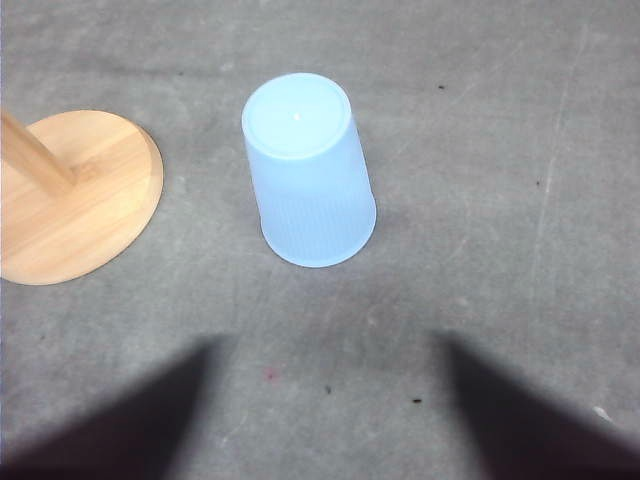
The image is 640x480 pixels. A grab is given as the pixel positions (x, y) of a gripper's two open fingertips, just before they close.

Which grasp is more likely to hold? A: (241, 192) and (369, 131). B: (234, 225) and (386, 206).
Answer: A

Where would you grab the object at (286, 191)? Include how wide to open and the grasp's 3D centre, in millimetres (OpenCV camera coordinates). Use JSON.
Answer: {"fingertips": [[234, 177], [375, 146]], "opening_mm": 82, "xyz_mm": [-13, -43, 255]}

